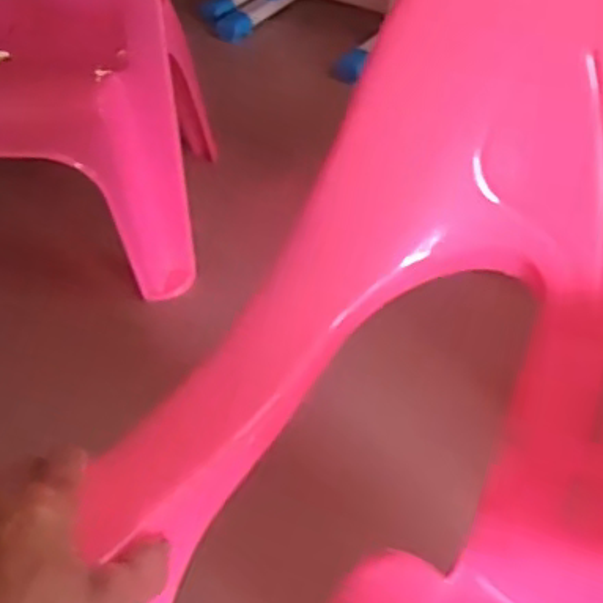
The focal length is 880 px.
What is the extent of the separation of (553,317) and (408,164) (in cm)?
11.8

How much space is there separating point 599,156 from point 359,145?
0.403 ft

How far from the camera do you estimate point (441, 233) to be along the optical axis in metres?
0.476

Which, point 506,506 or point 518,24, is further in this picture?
point 506,506

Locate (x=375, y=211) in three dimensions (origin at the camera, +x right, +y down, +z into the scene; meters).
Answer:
(0.039, -0.049, 0.471)

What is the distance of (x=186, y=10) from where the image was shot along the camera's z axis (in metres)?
1.773

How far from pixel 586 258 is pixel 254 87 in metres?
1.188

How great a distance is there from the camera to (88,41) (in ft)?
5.134

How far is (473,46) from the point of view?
0.440 metres

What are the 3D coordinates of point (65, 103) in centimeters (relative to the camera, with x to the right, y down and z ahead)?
(-43.8, -36.7, 158.6)

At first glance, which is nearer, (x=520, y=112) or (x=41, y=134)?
(x=520, y=112)

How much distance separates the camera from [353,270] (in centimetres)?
47.2

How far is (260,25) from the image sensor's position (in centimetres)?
172.2

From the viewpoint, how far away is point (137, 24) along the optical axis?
98.0cm

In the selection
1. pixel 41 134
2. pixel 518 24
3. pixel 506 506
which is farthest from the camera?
pixel 41 134

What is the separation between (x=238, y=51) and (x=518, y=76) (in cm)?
128.7

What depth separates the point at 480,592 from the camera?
22.53 inches

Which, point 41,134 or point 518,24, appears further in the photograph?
point 41,134

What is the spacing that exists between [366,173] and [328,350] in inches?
3.73

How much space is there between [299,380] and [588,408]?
0.545ft

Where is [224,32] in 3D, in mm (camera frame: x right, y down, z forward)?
(-151, -529, 1676)

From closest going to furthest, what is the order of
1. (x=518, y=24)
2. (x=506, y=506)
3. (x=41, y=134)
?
(x=518, y=24)
(x=506, y=506)
(x=41, y=134)

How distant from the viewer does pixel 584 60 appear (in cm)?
43.6
